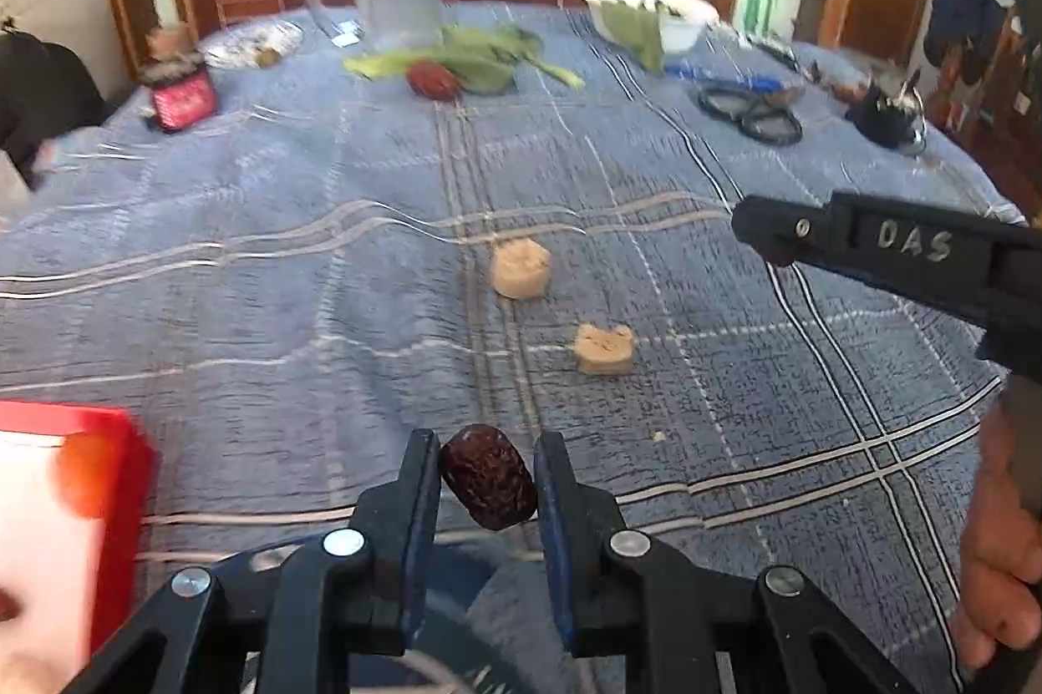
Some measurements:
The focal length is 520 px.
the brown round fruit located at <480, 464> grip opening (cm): 1.7
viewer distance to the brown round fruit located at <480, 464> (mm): 112
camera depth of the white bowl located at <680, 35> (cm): 42.9
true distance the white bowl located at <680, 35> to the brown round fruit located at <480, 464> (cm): 48.1
